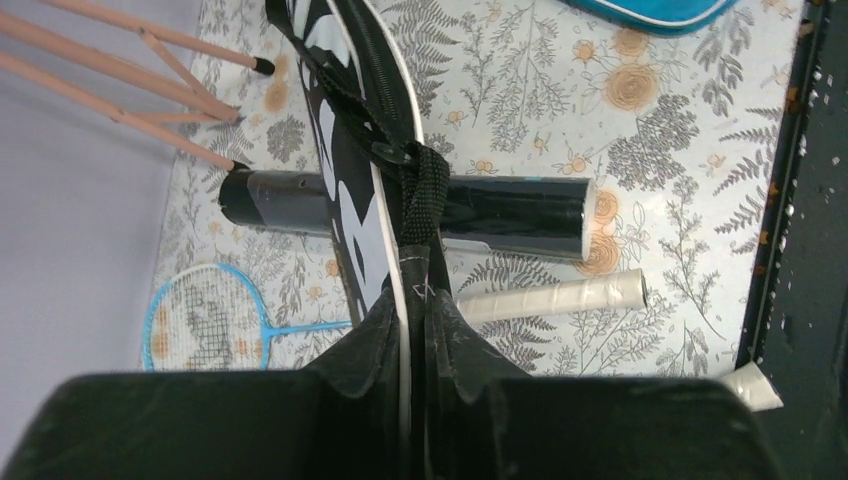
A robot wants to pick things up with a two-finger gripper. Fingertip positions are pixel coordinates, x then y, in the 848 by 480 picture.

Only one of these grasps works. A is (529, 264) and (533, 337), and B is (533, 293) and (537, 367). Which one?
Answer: A

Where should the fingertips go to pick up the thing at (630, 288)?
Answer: [[540, 272], [551, 327]]

